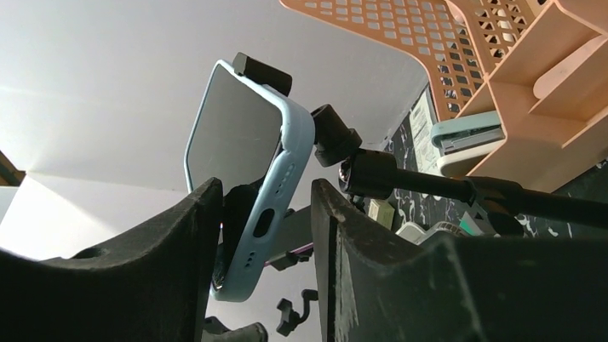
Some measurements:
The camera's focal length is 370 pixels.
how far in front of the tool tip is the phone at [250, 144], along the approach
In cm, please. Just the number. 0.5
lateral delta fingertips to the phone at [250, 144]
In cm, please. 0.5 to the left
